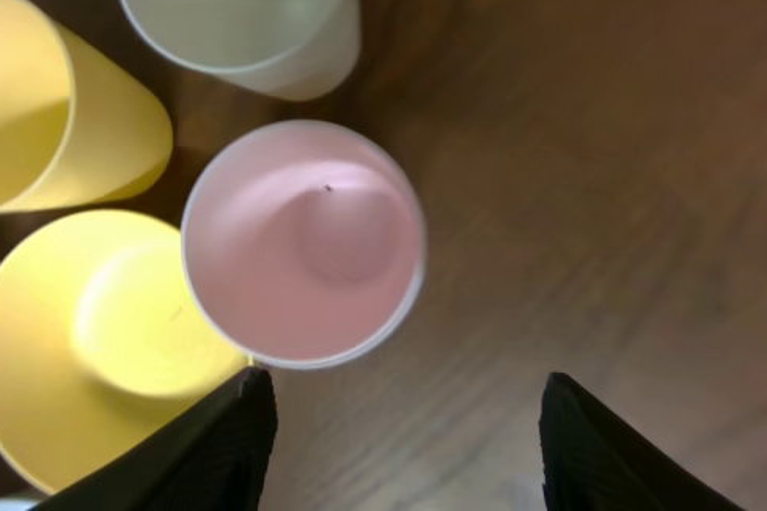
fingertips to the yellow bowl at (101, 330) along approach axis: 132 mm
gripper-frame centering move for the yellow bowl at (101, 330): left: 148 mm, down: 79 mm
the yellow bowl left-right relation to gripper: left
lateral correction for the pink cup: left
